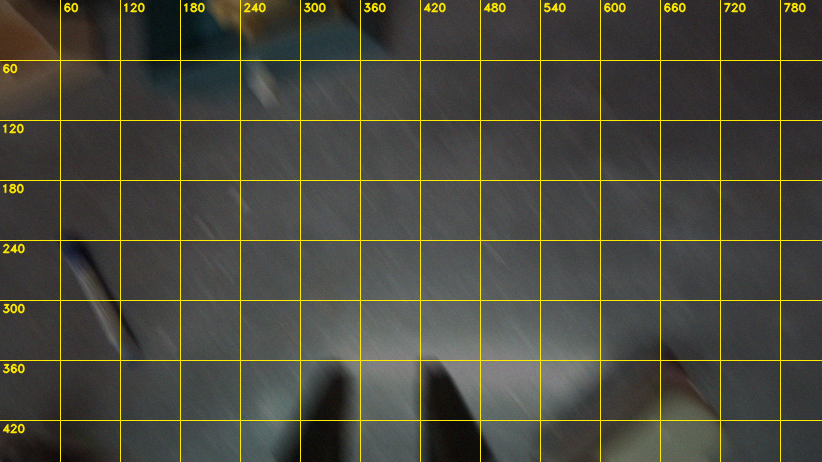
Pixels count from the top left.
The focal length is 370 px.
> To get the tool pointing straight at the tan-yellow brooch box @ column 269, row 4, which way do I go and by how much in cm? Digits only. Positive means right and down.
-8.0, -7.5
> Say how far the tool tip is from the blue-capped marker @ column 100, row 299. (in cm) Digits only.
42.0
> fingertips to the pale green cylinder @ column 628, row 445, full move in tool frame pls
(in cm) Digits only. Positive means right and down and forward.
12.3, 10.3, 4.6
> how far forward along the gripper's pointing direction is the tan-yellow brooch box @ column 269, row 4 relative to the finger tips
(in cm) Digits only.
22.3
